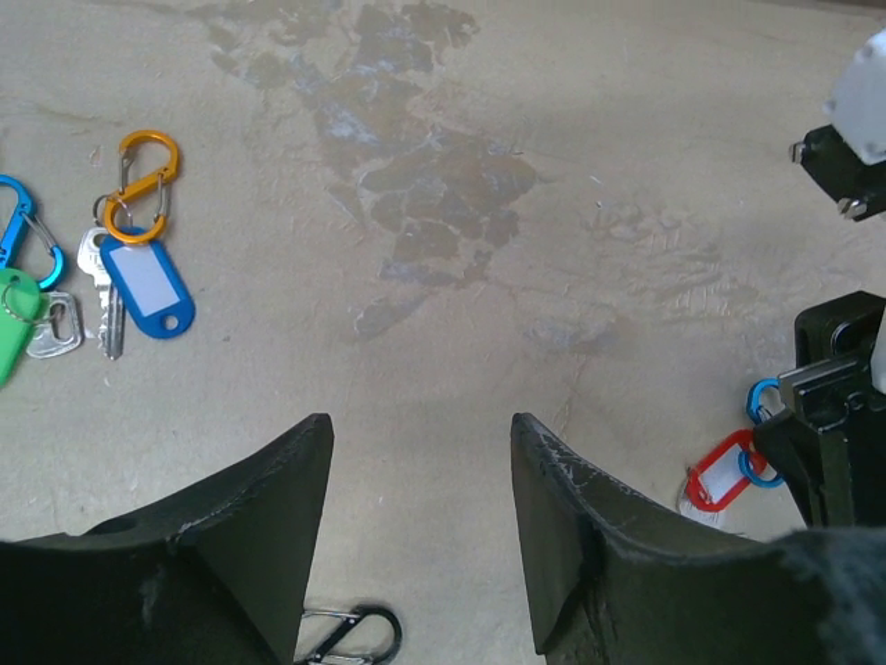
Locate the slim silver key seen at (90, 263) relative to the gripper fingertips. Express the answer as x, y, z in cm on the camera axes x right, y down, z forward.
[-13.4, -5.4, 6.3]

